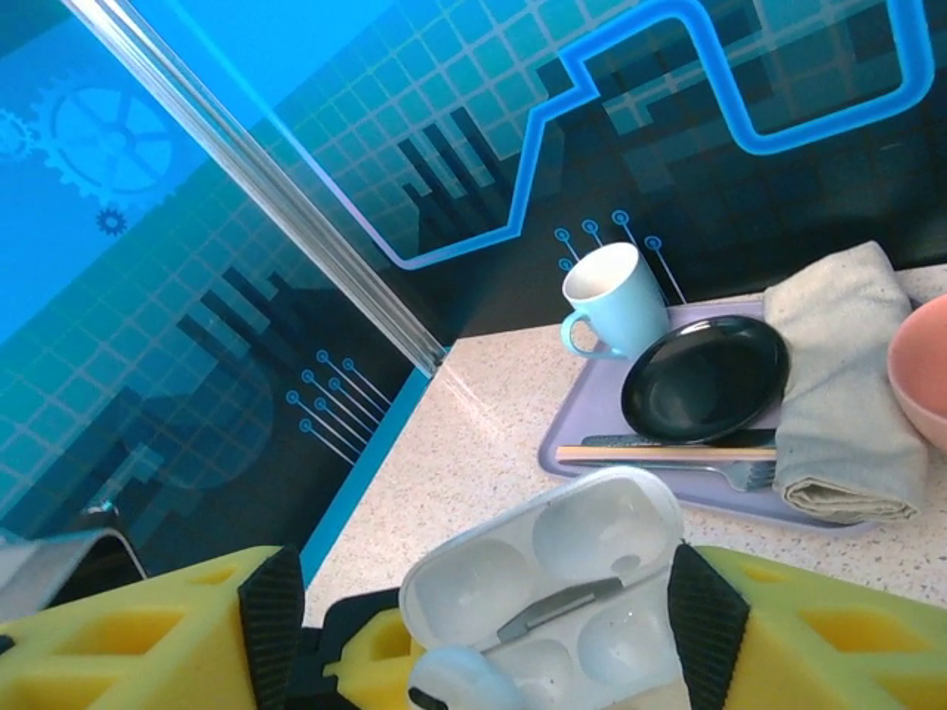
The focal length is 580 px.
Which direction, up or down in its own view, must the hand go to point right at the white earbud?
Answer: down
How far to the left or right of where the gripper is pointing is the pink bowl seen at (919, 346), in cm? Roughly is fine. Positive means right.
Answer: +29
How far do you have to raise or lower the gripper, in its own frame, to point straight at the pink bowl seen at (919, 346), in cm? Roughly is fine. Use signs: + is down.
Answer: +8
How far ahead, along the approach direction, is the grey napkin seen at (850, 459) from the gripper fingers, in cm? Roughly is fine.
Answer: 23
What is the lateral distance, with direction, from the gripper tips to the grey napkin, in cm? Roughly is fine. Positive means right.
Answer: +23
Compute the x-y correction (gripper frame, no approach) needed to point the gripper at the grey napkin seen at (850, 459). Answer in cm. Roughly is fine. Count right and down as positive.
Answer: +23, +14
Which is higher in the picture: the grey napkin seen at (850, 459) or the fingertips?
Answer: the grey napkin seen at (850, 459)
